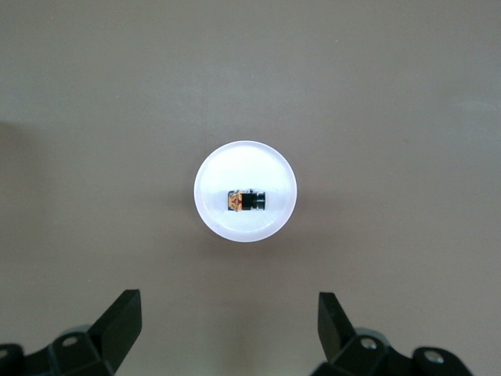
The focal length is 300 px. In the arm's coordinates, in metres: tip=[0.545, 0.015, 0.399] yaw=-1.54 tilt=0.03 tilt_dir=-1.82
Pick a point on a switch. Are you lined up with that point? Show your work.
Switch: at (245, 200)
Going straight down, the gripper lands at: (237, 197)
Error right in the image ≈ 0.013 m
Error up in the image ≈ -0.007 m
Image right, in the arm's axes = (cos(yaw), sin(yaw)) = (cos(-1.54), sin(-1.54)) = (0.031, -1.000)
Image up, in the arm's axes = (-sin(yaw), cos(yaw)) = (1.000, 0.031)
Move = error right × image right + error up × image up = 0.013 × (0.031, -1.000) + (-0.007) × (1.000, 0.031) = (-0.007, -0.013) m
Target = tip + move = (0.545, 0.015) + (-0.007, -0.013) = (0.538, 0.002) m
Distance to move = √((-0.007)² + (-0.013)²) = 0.015 m
Lined up (within 0.02 m)? 0.015 < 0.02, so yes
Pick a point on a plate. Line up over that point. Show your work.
Plate: at (246, 160)
Going straight down, the gripper lands at: (237, 197)
Error right in the image ≈ 0.018 m
Error up in the image ≈ 0.063 m
Image right, in the arm's axes = (cos(yaw), sin(yaw)) = (cos(-1.54), sin(-1.54)) = (0.031, -1.000)
Image up, in the arm's axes = (-sin(yaw), cos(yaw)) = (1.000, 0.031)
Move = error right × image right + error up × image up = 0.018 × (0.031, -1.000) + 0.063 × (1.000, 0.031) = (0.064, -0.016) m
Target = tip + move = (0.545, 0.015) + (0.064, -0.016) = (0.609, -0.001) m
Distance to move = √(0.064² + (-0.016)²) = 0.066 m
Lined up before moving (within 0.02 m)? 0.066 ≥ 0.02, so no
